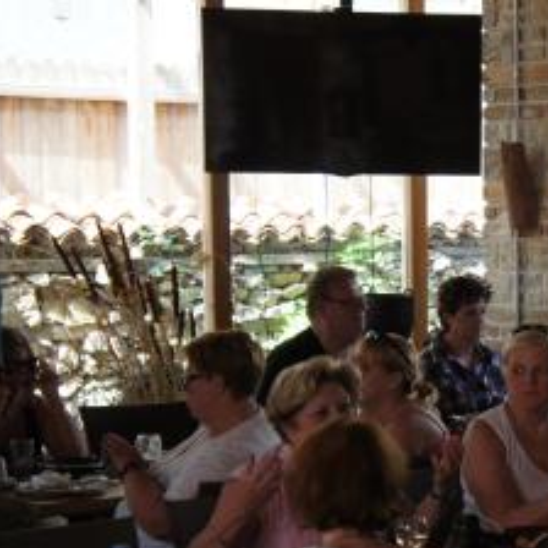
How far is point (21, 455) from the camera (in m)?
6.16
